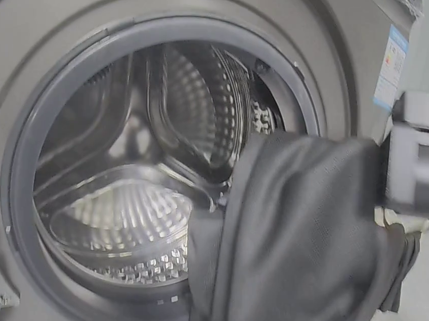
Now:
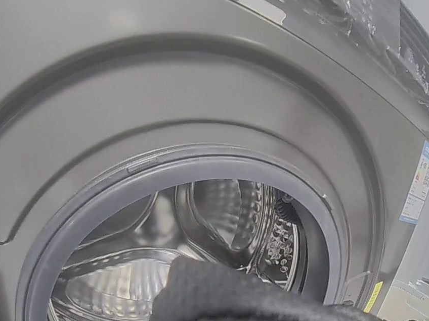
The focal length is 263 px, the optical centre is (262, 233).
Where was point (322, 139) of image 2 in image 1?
[289, 10]
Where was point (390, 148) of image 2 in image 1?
[357, 25]
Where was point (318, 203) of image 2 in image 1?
[291, 71]
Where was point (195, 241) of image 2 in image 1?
[174, 157]
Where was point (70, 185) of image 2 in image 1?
[50, 54]
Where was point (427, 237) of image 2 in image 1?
hidden
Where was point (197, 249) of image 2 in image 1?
[177, 167]
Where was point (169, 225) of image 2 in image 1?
[146, 143]
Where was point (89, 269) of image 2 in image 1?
[72, 198]
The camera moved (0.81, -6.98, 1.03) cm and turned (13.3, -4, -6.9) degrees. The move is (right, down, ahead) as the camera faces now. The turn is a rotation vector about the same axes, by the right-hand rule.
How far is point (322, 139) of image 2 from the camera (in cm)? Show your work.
In image 1: (289, 10)
Lens distortion: too large to triangulate
Depth by eye ≈ 23.7 cm
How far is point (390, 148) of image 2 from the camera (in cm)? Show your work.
In image 1: (357, 25)
Lens distortion: too large to triangulate
Depth by eye ≈ 28.5 cm
